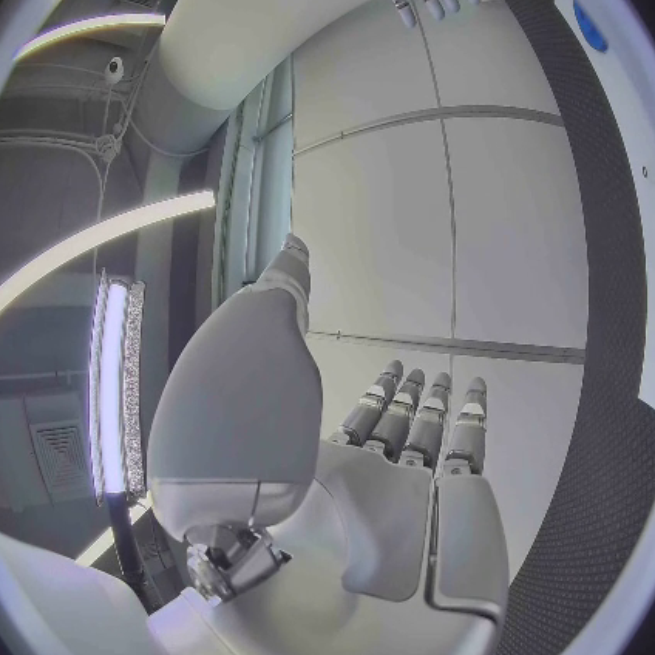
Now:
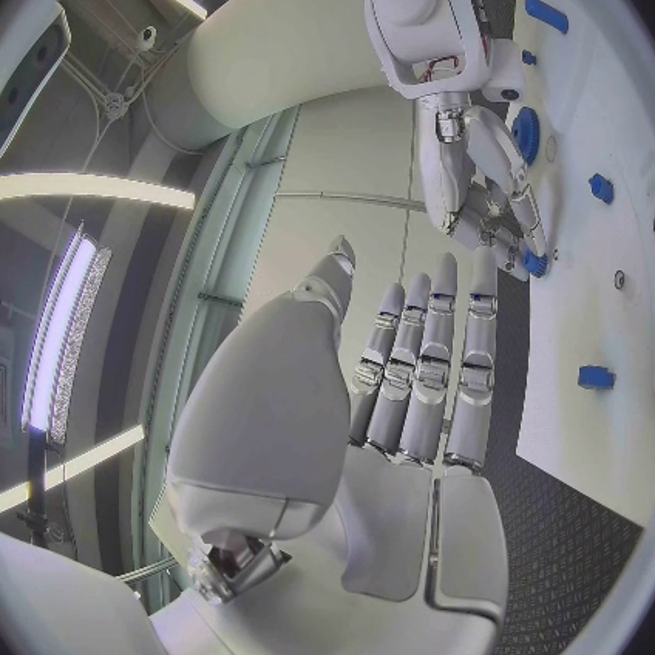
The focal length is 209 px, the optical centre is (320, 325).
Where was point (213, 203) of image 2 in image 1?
[233, 191]
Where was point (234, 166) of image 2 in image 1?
[242, 146]
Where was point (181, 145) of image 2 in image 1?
[185, 151]
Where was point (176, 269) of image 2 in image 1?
[214, 268]
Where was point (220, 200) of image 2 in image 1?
[238, 184]
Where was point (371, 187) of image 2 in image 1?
[394, 108]
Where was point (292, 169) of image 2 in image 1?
[303, 122]
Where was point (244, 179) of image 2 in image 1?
[256, 155]
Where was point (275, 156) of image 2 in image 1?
[281, 117]
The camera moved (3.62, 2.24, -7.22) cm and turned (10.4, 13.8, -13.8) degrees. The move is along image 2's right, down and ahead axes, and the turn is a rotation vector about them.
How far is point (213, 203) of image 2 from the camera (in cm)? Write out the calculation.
In image 1: (233, 191)
Lens distortion: too large to triangulate
Depth by eye: about 181.0 cm
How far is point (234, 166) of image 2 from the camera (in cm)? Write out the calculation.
In image 1: (242, 146)
Lens distortion: too large to triangulate
Depth by eye: about 190.7 cm
